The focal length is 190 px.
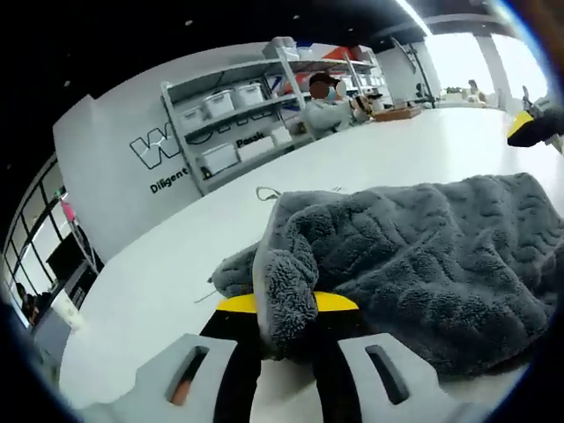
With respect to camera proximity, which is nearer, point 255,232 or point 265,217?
point 255,232

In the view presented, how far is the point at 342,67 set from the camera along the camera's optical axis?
9.219ft

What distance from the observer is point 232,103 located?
1.761 metres

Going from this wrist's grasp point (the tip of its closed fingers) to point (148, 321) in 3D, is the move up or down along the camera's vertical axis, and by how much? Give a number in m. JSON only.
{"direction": "down", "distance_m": 0.085}

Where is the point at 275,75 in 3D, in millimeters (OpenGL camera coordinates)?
(-164, 2190, -2436)

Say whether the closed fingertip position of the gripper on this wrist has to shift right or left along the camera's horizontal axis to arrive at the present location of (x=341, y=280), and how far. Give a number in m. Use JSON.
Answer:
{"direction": "right", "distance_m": 0.038}

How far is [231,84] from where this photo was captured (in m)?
2.116

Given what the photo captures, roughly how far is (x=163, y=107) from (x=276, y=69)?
1.650m

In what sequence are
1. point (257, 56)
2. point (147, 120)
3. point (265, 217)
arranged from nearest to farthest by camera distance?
point (265, 217)
point (147, 120)
point (257, 56)

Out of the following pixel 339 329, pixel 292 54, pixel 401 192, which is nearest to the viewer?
pixel 339 329

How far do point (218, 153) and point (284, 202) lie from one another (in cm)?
197.8

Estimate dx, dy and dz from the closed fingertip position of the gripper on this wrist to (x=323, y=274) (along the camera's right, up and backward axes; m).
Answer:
(0.027, 0.010, 0.010)

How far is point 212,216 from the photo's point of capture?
0.424m

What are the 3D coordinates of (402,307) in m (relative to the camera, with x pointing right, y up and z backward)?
(0.061, -0.050, -0.074)

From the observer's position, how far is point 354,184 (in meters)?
0.288

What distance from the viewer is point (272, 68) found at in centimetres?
205.7

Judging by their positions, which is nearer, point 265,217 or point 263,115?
point 265,217

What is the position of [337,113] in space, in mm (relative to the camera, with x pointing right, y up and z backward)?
(380, 726, -1213)

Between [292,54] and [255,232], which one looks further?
[292,54]

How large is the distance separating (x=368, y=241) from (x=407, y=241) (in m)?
0.027

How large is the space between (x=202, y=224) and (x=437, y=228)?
0.425 meters

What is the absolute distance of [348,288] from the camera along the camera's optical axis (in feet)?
0.337

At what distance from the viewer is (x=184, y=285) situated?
0.678 ft

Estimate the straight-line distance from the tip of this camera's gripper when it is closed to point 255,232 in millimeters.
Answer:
152

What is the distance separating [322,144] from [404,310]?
2.662 ft

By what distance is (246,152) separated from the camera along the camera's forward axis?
2057 millimetres

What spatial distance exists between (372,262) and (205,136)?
2516 mm
